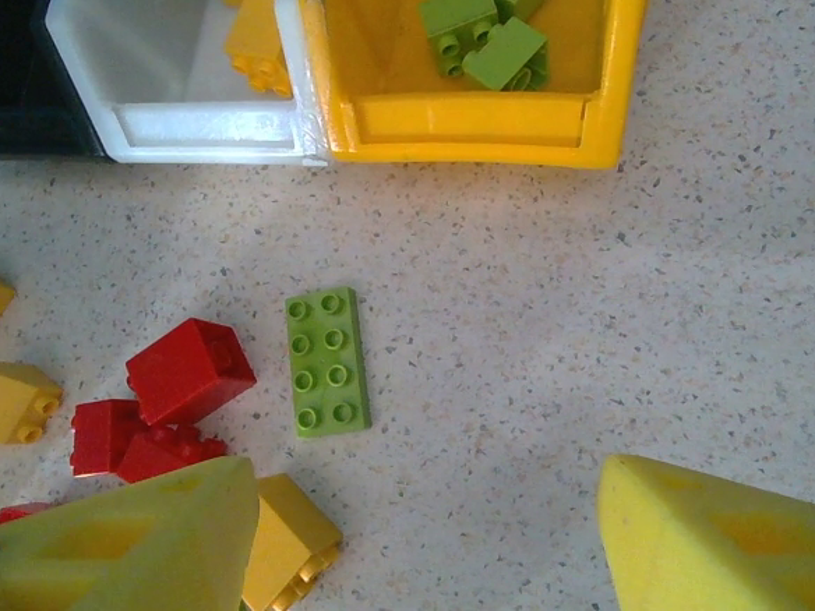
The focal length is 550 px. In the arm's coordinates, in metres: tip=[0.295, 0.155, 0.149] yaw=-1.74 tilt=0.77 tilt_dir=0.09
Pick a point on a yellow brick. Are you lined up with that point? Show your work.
Yellow brick: pixel (296, 540)
Spot straight below the gripper: (506, 455)
Gap right in the image ≈ -0.076 m
Gap up in the image ≈ -0.029 m
Image right, in the arm's axes = (cos(yaw), sin(yaw)) = (cos(-1.74), sin(-1.74)) = (-0.168, -0.986)
Image up, in the arm's axes = (-sin(yaw), cos(yaw)) = (0.986, -0.168)
Move = gap right × image right + gap up × image up = -0.076 × (-0.168, -0.986) + (-0.029) × (0.986, -0.168) = (-0.016, 0.080) m
New position = tip + move = (0.295, 0.155) + (-0.016, 0.080) = (0.279, 0.235) m
Distance to move = √((-0.016)² + 0.080²) = 0.082 m
Lined up (within 0.02 m)? 0.082 ≥ 0.02, so no
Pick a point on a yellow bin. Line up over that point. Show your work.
Yellow bin: pixel (392, 109)
Spot straight below the gripper: (506, 455)
Gap right in the image ≈ -0.034 m
Gap up in the image ≈ 0.135 m
Image right, in the arm's axes = (cos(yaw), sin(yaw)) = (cos(-1.74), sin(-1.74)) = (-0.168, -0.986)
Image up, in the arm's axes = (-sin(yaw), cos(yaw)) = (0.986, -0.168)
Move = gap right × image right + gap up × image up = -0.034 × (-0.168, -0.986) + 0.135 × (0.986, -0.168) = (0.139, 0.011) m
New position = tip + move = (0.295, 0.155) + (0.139, 0.011) = (0.434, 0.166) m
Distance to move = √(0.139² + 0.011²) = 0.139 m
Lined up to begin with (within 0.02 m)? 0.139 ≥ 0.02, so no
